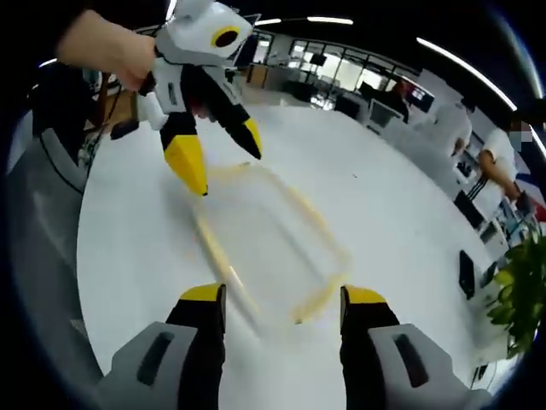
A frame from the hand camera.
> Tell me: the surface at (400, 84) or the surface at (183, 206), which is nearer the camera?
surface at (183, 206)
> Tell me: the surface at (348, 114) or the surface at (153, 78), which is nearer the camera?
surface at (153, 78)
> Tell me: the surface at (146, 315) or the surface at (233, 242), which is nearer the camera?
surface at (146, 315)
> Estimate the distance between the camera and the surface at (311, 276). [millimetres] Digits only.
217
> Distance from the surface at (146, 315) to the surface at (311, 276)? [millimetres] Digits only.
208
